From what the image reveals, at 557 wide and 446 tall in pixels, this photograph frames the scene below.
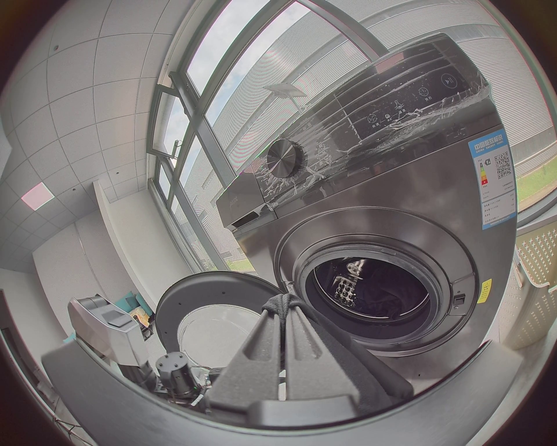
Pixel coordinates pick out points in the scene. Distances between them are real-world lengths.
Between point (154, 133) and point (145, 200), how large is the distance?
205.4 centimetres

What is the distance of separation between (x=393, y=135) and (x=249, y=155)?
51.42 inches

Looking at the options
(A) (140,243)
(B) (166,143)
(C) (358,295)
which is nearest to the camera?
(C) (358,295)

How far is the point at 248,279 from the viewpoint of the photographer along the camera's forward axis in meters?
0.366

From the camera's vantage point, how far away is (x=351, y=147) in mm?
157

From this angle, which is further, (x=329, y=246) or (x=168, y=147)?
(x=168, y=147)

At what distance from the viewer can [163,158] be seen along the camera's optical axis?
2343 millimetres

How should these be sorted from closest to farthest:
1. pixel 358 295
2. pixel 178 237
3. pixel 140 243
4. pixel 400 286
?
1. pixel 400 286
2. pixel 358 295
3. pixel 140 243
4. pixel 178 237

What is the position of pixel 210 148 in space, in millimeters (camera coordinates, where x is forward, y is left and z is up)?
(1328, 675, 729)

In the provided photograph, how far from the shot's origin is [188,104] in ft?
4.121

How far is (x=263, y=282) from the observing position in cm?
37.9

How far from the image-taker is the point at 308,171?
20.5 cm

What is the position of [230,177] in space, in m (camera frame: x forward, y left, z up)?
(1.392, 0.466, 0.434)

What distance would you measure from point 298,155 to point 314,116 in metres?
0.058

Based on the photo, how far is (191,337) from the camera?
12.06 inches

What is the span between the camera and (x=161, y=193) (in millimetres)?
3184

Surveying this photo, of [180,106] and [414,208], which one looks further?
[180,106]

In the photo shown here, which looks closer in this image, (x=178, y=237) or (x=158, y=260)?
(x=158, y=260)

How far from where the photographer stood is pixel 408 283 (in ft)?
0.971

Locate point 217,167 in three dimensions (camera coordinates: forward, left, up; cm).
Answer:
(133.0, 58.5, 51.5)

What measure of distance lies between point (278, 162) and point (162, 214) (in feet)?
13.378

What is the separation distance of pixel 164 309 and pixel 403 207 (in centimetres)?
55.5

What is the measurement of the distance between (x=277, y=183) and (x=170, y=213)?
4080 mm
